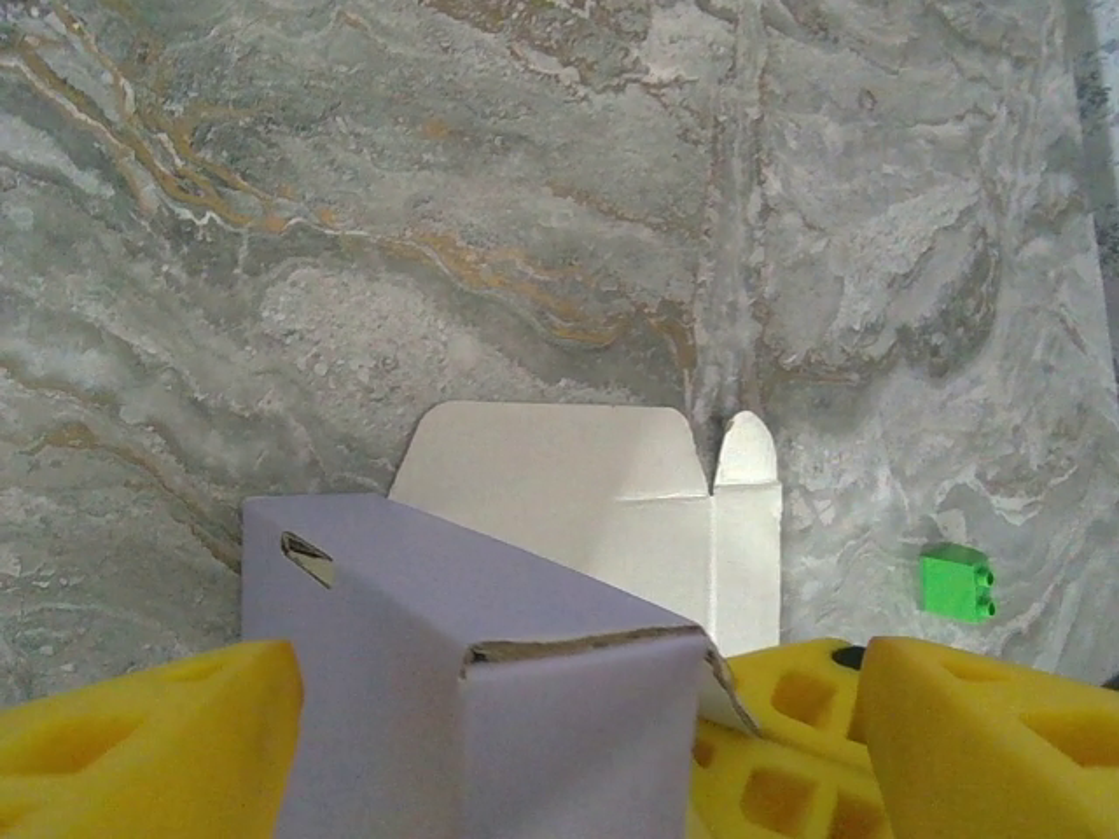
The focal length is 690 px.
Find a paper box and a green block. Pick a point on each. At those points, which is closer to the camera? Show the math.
Paper box: pixel (597, 488), depth ≈ 26.2 cm
Green block: pixel (957, 577), depth ≈ 35.5 cm
Depths: 26.2 < 35.5
Closer: paper box
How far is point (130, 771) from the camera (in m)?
0.060
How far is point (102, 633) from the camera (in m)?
0.180
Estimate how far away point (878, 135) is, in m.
0.349
